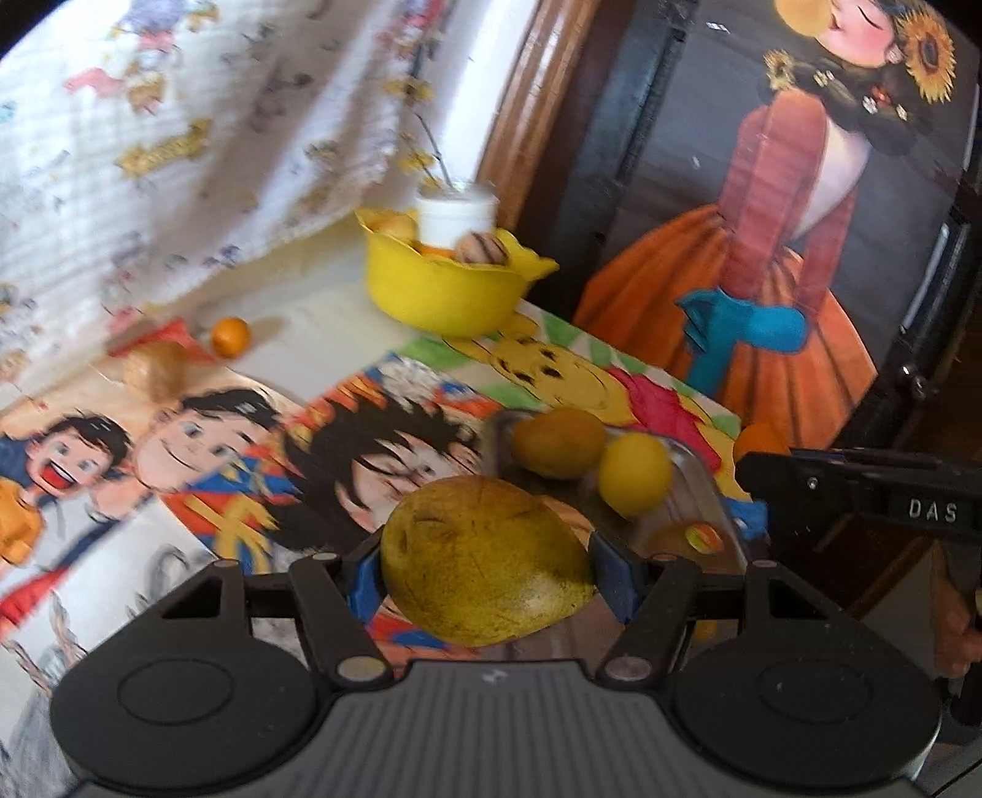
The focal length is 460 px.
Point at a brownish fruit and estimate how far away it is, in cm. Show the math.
Location: (558, 444)
Edges: (510, 438), (605, 447)
Size in the image = sqrt((605 - 510)^2 + (447 - 438)^2) = 95 px
Physical size: about 6.9 cm
Distance from the camera = focal length * physical size / size in the image = 460 * 6.9 / 95 = 33.4 cm
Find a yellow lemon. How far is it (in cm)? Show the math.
Location: (635, 473)
Edges: (621, 515), (648, 434)
Size in the image = sqrt((648 - 621)^2 + (515 - 434)^2) = 85 px
Physical size: about 6.0 cm
Distance from the camera = focal length * physical size / size in the image = 460 * 6.0 / 85 = 32.5 cm
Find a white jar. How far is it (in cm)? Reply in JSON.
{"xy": [457, 216], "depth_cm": 40.1}
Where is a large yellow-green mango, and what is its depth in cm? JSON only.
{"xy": [485, 562], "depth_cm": 10.5}
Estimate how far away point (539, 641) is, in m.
0.220
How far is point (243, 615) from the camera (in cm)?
6.8
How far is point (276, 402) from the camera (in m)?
0.307
